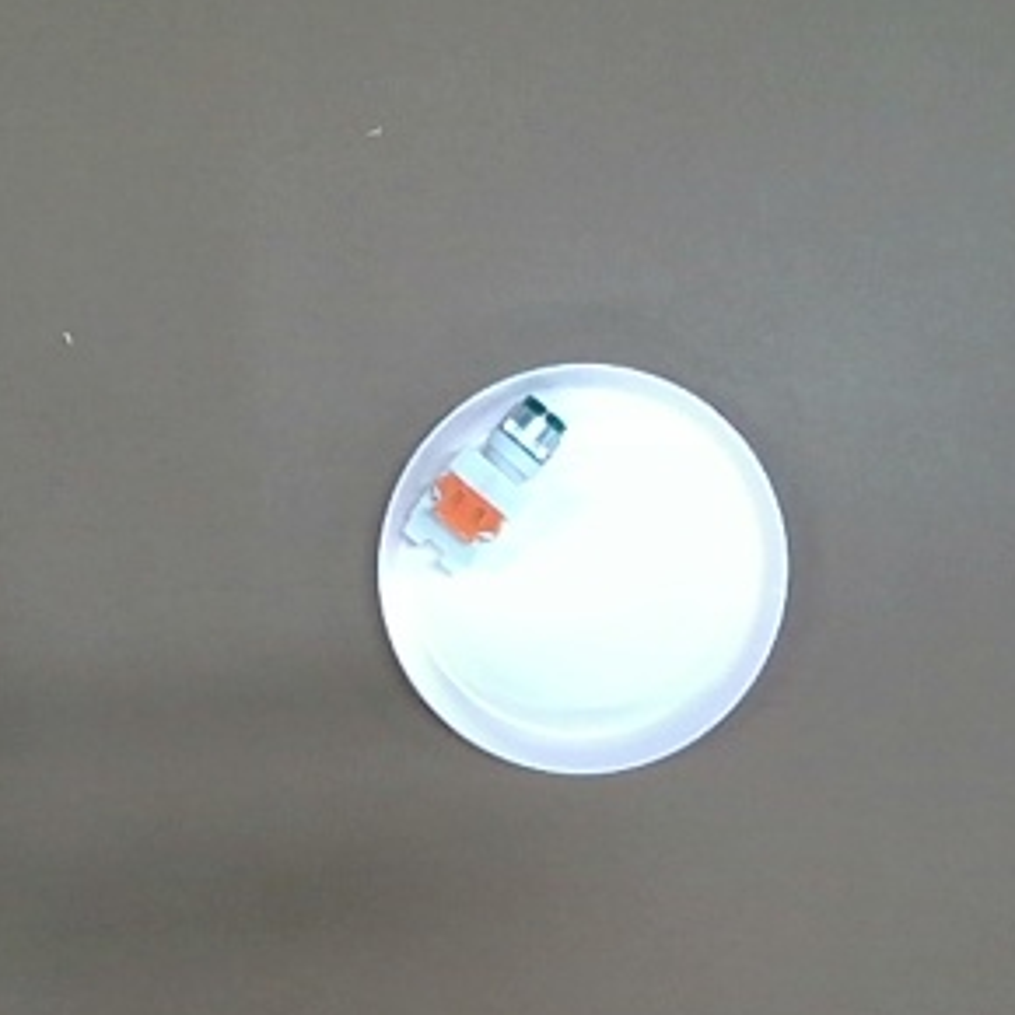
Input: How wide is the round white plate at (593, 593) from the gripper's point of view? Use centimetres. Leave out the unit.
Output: 18.4
